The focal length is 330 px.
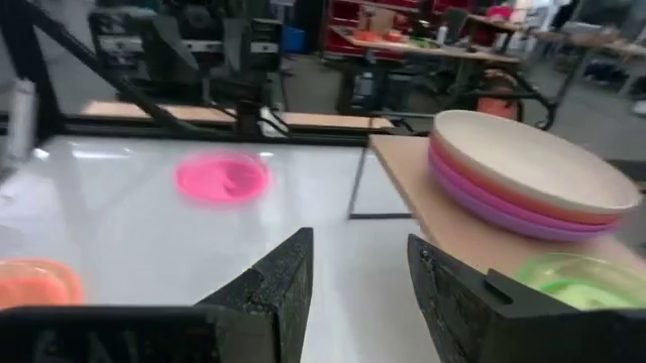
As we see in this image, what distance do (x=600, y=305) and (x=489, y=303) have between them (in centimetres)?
24.9

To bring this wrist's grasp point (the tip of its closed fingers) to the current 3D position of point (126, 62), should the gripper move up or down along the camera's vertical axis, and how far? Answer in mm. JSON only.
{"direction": "up", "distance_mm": 132}

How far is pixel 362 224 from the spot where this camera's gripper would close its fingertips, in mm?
408

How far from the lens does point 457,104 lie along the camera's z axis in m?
3.088

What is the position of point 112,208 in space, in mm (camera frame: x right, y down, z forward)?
(-302, 36, 461)

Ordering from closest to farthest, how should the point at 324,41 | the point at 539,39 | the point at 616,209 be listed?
1. the point at 616,209
2. the point at 539,39
3. the point at 324,41

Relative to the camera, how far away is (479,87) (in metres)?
3.016

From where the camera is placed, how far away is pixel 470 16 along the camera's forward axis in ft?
10.542

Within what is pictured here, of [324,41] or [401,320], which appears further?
[324,41]

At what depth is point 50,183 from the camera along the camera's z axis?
0.486 metres

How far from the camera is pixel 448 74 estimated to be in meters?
3.594

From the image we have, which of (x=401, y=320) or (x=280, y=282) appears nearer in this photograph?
(x=280, y=282)

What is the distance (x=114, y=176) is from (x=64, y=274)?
8.43 inches

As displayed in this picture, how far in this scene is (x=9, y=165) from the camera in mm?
503

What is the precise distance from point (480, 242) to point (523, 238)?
47mm

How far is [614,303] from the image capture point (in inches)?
9.32

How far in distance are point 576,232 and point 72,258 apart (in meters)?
0.521

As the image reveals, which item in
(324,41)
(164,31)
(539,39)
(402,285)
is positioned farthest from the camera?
(324,41)

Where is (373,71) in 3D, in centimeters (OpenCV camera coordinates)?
(41.0, -93.1, 271.2)

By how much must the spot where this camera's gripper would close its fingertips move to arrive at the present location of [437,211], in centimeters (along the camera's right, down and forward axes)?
(9.8, 0.9, 20.4)

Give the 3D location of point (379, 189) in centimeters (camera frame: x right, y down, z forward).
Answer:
(10.0, 1.1, 60.3)

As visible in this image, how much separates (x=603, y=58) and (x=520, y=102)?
2.944 m

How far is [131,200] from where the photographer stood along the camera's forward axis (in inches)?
18.96

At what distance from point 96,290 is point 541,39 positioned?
3.472 m

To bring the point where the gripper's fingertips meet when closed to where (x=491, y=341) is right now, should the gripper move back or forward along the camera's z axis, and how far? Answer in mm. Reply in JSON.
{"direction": "back", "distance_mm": 49}

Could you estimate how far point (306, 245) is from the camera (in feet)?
0.298
